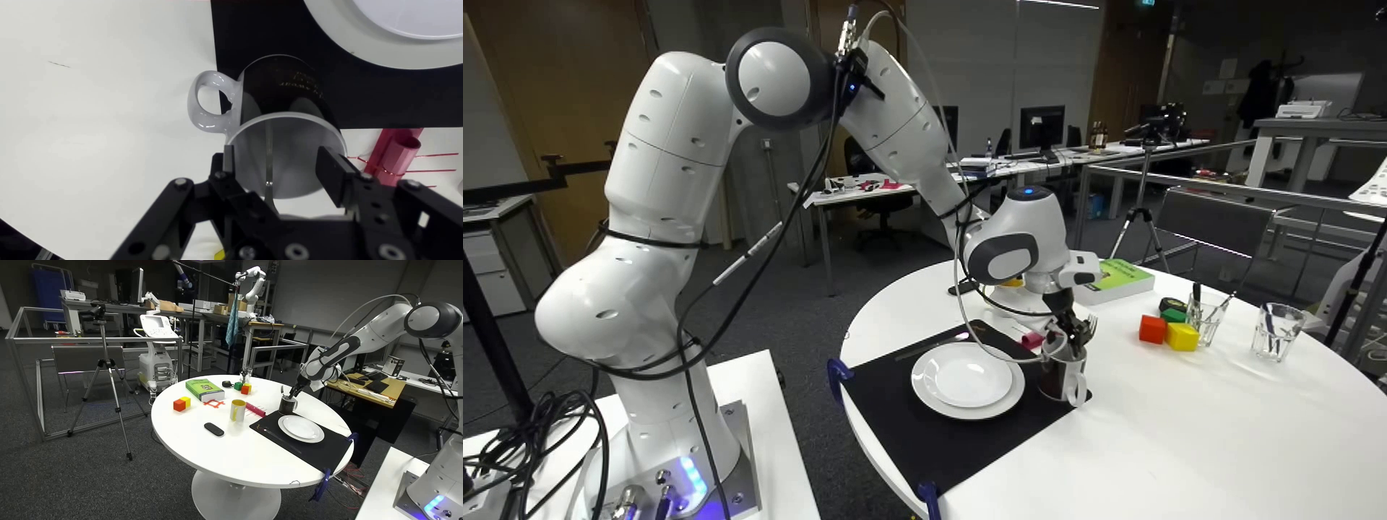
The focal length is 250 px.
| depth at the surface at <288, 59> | 22.6 centimeters. |
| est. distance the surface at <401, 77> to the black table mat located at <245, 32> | 15.8 centimeters. |
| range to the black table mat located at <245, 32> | 22.3 centimeters. |
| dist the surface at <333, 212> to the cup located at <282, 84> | 28.6 centimeters. |
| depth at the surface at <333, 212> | 38.6 centimeters. |
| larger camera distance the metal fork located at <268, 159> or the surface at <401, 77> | The surface at <401, 77>. |
